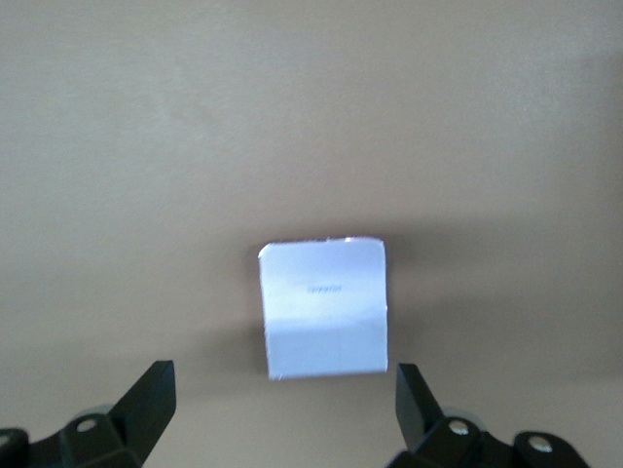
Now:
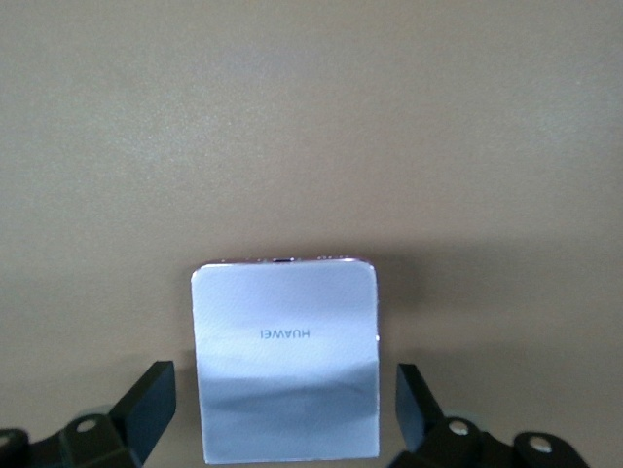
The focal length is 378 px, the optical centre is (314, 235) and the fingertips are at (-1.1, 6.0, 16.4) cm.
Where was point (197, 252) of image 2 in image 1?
[257, 234]
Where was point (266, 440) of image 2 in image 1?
[314, 360]
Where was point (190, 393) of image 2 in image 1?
[256, 336]
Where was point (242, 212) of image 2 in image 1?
[290, 204]
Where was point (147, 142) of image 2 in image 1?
[221, 160]
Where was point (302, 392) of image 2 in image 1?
[335, 328]
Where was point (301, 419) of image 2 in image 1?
[335, 346]
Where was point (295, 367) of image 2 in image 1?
[331, 311]
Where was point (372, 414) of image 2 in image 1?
[382, 342]
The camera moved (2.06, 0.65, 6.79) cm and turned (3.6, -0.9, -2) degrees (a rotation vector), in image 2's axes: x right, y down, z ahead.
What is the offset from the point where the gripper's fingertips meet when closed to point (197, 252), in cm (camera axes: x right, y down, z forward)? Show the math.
In image 1: (257, 234)
Lens distortion: small
Corrected for the turn = (257, 234) rotated by (-3.6, 0.9, 2) degrees = (263, 256)
Disparity in x = 263 - 197 = 66 px
Pixels from centre = 263 - 314 = -51 px
Depth = (focal length * move right - pixels from centre * move ahead) / disparity = (378 * 2.06 - (-51) * 6.79) / 66 = (778.68 - (-346.29)) / 66 = 1124.97 / 66 = 17.0 cm
Right of the camera = (x - centre x) * depth / focal length = (197 - 314) * 17.0 / 378 = -5.3 cm
Down from the camera = (y - centre y) * depth / focal length = (252 - 235) * 17.0 / 378 = 0.8 cm
Offset = (right, down, depth) - fingertips = (-5.3, 0.8, 17.0) - (-1.1, 6.0, 16.4) = (-4.2, -5.2, 0.6) cm
If I closed now, would that point be between the fingertips? no
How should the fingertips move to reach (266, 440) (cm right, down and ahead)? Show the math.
In image 1: (314, 360)
Lens distortion: small
Corrected for the turn = (314, 360) rotated by (-3.6, 0.9, 2) degrees = (315, 387)
Disparity in y = 387 - 440 = -53 px
Pixels from centre = 387 - 235 = 152 px
Depth = (focal length * move down - pixels from centre * move ahead) / disparity = (378 * 0.65 - 152 * 6.79) / (-53) = (245.7 - 1032.08) / (-53) = -786.38 / (-53) = 14.8 cm
Right of the camera = (x - centre x) * depth / focal length = (266 - 314) * 14.8 / 378 = -1.9 cm
Down from the camera = (y - centre y) * depth / focal length = (440 - 235) * 14.8 / 378 = 8.0 cm
Offset = (right, down, depth) - fingertips = (-1.9, 8.0, 14.8) - (-1.1, 6.0, 16.4) = (-0.8, 2.0, -1.6) cm
If I closed now, would that point be between the fingertips? no
